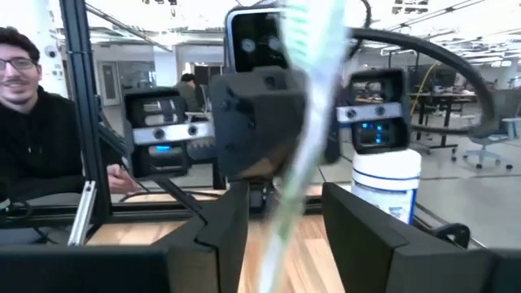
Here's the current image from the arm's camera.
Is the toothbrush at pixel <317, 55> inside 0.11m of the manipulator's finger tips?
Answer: yes
